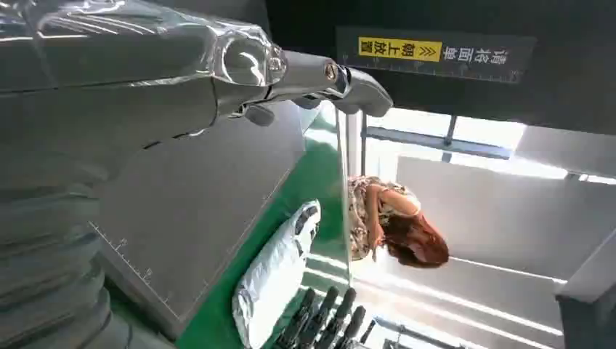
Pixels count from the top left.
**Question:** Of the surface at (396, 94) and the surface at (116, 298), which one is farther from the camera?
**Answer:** The surface at (396, 94).

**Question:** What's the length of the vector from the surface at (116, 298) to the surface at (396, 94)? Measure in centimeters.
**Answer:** 35.0 centimetres.

